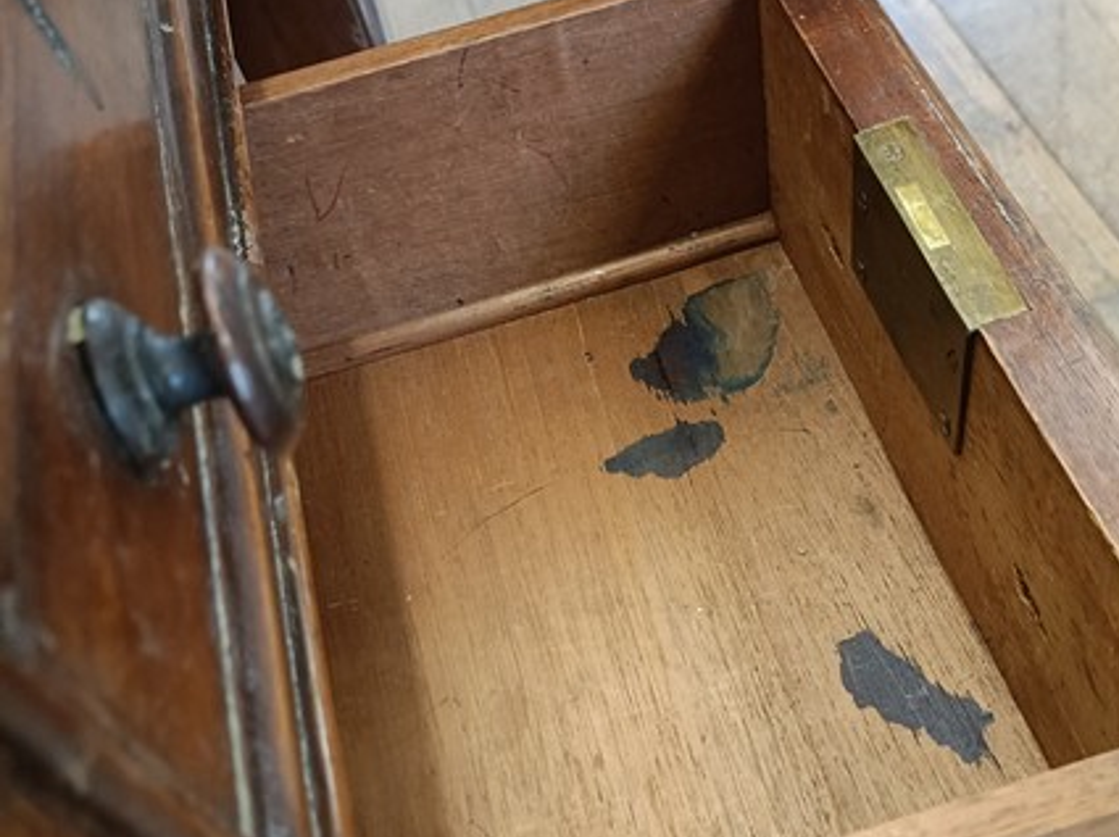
Q: What's the z-distance of the wooden drawer bottom at column 630, row 614 from the camera, in cm? A rough figure will do. Tell me briefly.
A: 60 cm from the camera.
Q: Of the two, the dark wooden knob at column 193, row 364 and the brass lock plate, which one is farther back? Answer in a sentence.
A: I'd go with the brass lock plate.
Q: What's the distance from my viewpoint to point column 833, row 40, in cm? A rough figure will do. Tell me briefly.
A: 58 cm from the camera.
